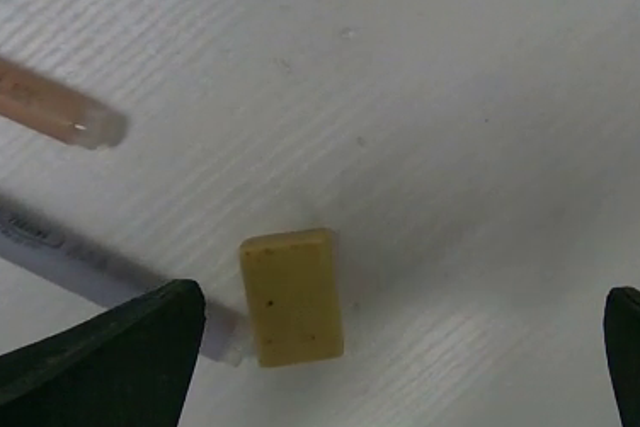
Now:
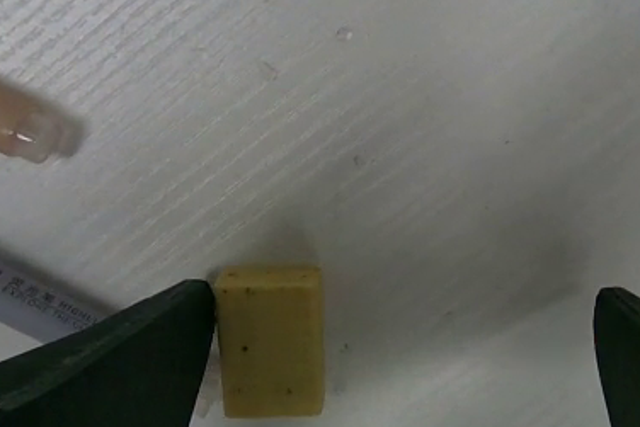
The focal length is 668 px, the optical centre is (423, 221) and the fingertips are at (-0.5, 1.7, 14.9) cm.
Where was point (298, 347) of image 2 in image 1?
[317, 298]
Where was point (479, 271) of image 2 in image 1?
[471, 232]
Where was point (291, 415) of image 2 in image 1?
[316, 359]
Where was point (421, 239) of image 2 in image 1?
[419, 205]
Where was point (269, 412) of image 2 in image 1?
[296, 358]
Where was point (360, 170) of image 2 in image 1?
[363, 149]
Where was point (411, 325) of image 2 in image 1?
[413, 281]
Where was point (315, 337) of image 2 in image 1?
[331, 289]
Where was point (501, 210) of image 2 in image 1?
[487, 179]
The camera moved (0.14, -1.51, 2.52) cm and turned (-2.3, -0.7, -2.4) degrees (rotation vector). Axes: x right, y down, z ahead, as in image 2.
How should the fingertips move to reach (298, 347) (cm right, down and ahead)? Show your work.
Match in image 1: (317, 298)
Lens distortion: small
With the camera's turn undone = (317, 298) rotated by (2.3, 0.7, 2.4) degrees = (323, 267)
Parallax in y = 267 - 347 = -80 px
Pixels from centre = 267 - 221 = 46 px
Depth = (focal length × move down - pixels from centre × move ahead) / parallax = (668 × (-1.51) - 46 × 2.52) / (-80) = (-1008.68 - 115.92) / (-80) = -1124.6 / (-80) = 14.1 cm
Right of the camera = (x - centre x) × depth / focal length = (298 - 423) × 14.1 / 668 = -2.6 cm
Down from the camera = (y - centre y) × depth / focal length = (347 - 221) × 14.1 / 668 = 2.7 cm
Offset = (right, down, depth) - fingertips = (-2.6, 2.7, 14.1) - (-0.5, 1.7, 14.9) = (-2.1, 1.0, -0.8) cm
Would closing now pinch that exact spot? maybe
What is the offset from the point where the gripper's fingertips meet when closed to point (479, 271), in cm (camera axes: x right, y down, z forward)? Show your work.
Match in image 1: (471, 232)
Lens distortion: small
With the camera's turn undone = (471, 232) rotated by (2.3, 0.7, 2.4) degrees = (479, 207)
Parallax in y = 207 - 271 = -64 px
Pixels from centre = 207 - 221 = -14 px
Depth = (focal length × move down - pixels from centre × move ahead) / parallax = (668 × (-1.51) - (-14) × 2.52) / (-64) = (-1008.68 - (-35.28)) / (-64) = -973.4 / (-64) = 15.2 cm
Right of the camera = (x - centre x) × depth / focal length = (479 - 423) × 15.2 / 668 = 1.3 cm
Down from the camera = (y - centre y) × depth / focal length = (271 - 221) × 15.2 / 668 = 1.1 cm
Offset = (right, down, depth) - fingertips = (1.3, 1.1, 15.2) - (-0.5, 1.7, 14.9) = (1.8, -0.6, 0.3) cm
Would closing now pinch that exact spot? maybe
